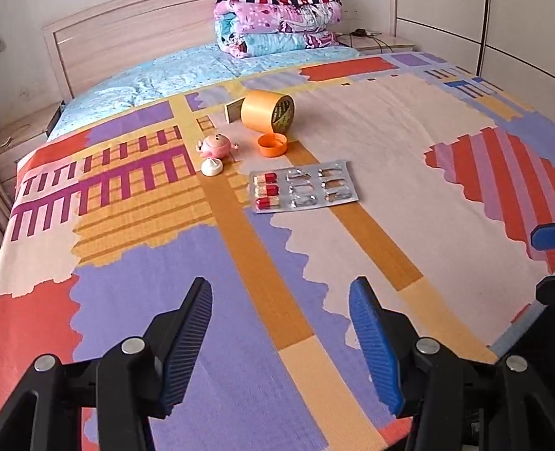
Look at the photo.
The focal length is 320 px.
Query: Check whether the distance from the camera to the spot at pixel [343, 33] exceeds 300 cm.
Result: Nope
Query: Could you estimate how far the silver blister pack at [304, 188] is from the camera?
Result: 27.5 cm
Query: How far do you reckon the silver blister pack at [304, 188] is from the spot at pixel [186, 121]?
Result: 20.3 cm
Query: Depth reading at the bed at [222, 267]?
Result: 22.4 cm
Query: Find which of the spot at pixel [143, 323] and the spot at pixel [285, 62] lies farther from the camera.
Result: The spot at pixel [285, 62]
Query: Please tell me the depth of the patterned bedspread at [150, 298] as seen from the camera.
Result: 20.7 cm
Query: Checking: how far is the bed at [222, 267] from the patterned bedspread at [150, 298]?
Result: 5.7 cm
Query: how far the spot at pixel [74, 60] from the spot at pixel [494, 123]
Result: 201.6 cm
